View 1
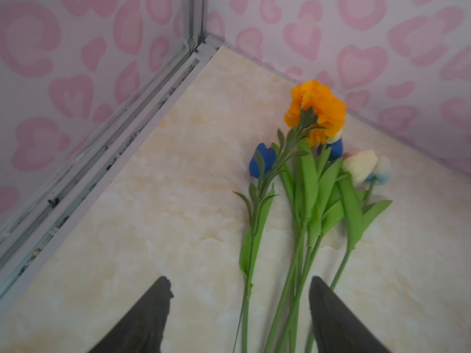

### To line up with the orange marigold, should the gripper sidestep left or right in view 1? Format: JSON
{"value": "right"}

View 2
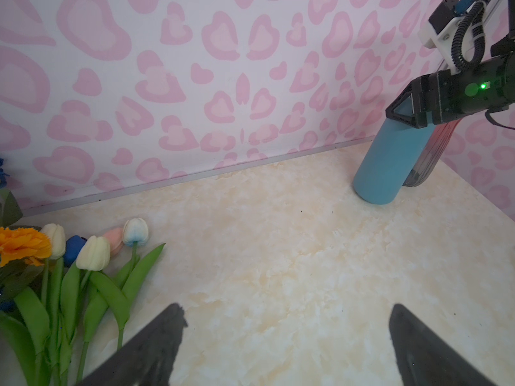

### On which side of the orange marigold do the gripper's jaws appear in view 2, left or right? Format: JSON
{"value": "right"}

